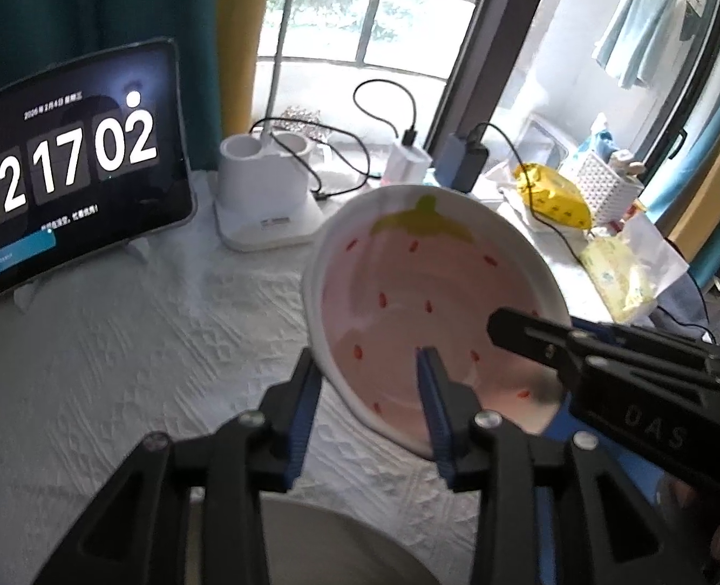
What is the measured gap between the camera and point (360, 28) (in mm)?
1395

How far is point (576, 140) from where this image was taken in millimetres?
1831

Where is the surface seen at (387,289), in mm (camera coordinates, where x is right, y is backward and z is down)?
(14, -168, -2)

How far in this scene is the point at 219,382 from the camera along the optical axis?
20.9 centimetres

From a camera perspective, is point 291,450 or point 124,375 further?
point 124,375

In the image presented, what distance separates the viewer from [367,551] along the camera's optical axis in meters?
0.140

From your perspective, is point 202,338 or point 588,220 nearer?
point 202,338

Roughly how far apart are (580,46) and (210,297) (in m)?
2.668

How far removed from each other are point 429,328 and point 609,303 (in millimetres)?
336

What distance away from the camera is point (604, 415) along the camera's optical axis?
6.4cm

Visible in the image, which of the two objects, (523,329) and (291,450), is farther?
(523,329)

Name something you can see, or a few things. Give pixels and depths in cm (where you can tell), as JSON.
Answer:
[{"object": "white cup holder", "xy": [268, 186], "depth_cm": 28.6}, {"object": "beige dish", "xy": [349, 564]}]

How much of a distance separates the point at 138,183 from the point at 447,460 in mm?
298

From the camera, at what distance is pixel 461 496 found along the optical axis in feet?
0.636

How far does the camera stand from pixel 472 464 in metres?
0.068

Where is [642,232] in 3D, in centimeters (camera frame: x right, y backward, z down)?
(40.1, -33.8, -7.9)

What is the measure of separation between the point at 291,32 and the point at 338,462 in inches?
74.78

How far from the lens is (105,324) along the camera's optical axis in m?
0.203
